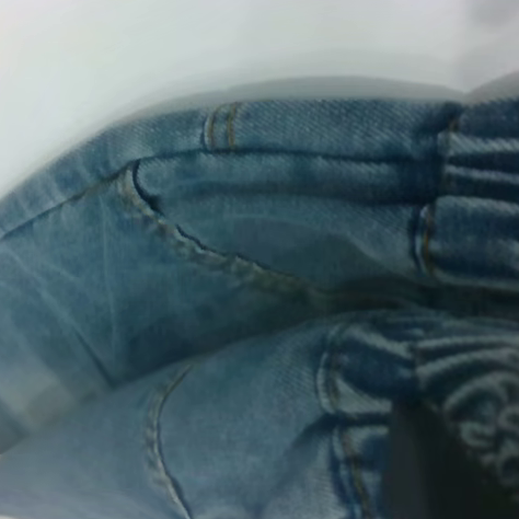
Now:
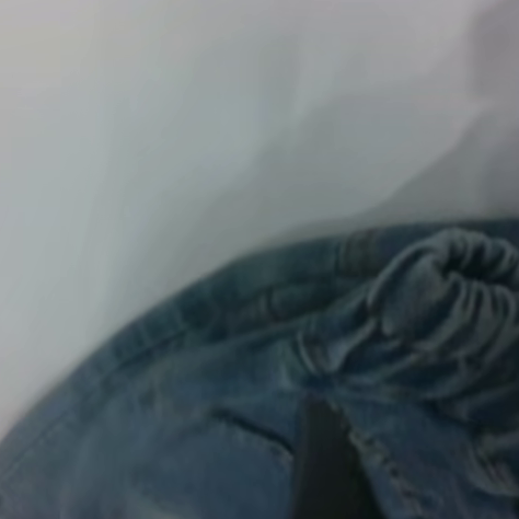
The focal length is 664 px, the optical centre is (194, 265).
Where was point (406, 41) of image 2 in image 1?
out of view
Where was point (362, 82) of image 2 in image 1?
out of view
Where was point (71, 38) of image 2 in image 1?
out of view
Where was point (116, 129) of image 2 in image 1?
out of view
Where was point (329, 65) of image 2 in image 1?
out of view
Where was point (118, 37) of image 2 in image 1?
out of view
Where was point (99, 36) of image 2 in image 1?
out of view
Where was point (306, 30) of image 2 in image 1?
out of view
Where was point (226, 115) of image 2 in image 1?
out of view
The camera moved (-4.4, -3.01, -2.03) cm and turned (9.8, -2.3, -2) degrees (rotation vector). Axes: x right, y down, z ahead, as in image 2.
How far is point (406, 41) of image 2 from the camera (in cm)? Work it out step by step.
Same point in image 1: out of view, so can't triangulate
Depth by eye ≈ 14.2 cm
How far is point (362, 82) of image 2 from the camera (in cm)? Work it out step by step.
Same point in image 1: out of view, so can't triangulate
Depth by eye ≈ 15.2 cm
